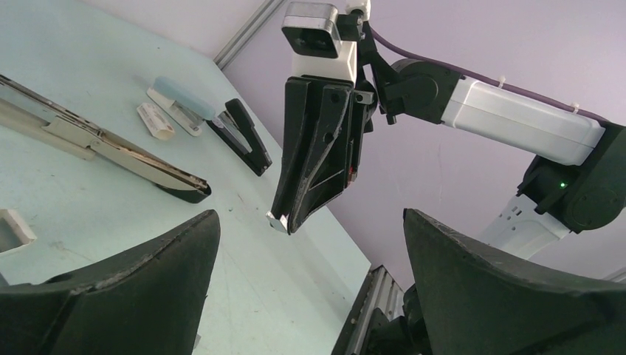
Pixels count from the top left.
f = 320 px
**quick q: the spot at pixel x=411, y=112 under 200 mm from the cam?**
No

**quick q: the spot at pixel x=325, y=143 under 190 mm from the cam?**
No

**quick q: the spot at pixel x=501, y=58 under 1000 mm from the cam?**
Yes

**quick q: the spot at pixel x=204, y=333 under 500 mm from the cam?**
Yes

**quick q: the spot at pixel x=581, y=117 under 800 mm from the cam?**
Yes

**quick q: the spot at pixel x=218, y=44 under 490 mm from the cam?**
No

